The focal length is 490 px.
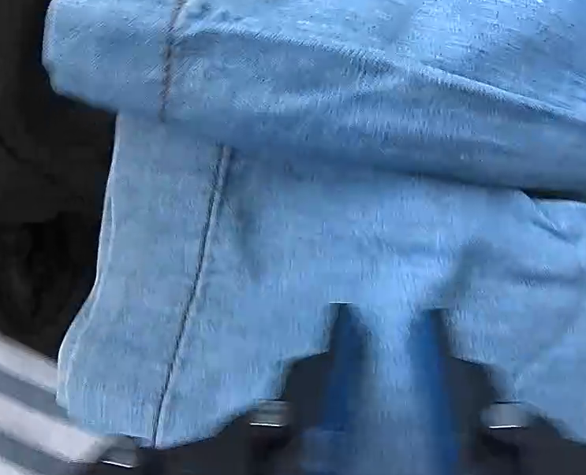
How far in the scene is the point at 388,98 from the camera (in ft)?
0.42

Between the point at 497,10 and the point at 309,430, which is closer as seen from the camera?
the point at 309,430

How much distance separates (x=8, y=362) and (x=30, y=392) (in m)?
0.01

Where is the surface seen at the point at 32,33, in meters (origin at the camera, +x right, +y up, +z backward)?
(-0.088, 0.062, -0.133)

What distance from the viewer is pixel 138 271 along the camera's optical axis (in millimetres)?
137

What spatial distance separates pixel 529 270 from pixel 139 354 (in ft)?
0.41

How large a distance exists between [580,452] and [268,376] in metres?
0.09

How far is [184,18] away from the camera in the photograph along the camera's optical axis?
0.12 metres

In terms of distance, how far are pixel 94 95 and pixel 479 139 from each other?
0.380 feet

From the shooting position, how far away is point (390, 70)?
12.4cm

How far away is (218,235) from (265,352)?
0.04 metres

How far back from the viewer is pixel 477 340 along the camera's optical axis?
0.463 ft

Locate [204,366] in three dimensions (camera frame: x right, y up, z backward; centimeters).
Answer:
(-2.5, -3.6, -13.2)

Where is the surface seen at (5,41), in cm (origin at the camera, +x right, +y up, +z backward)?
(-9.7, 5.9, -12.9)

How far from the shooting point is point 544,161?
145 millimetres

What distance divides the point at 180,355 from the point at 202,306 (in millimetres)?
16

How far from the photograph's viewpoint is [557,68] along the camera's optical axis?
0.454ft

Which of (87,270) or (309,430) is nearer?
(309,430)

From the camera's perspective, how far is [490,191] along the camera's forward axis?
15.2 cm

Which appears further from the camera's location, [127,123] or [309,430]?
[127,123]

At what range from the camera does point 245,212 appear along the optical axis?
0.14m
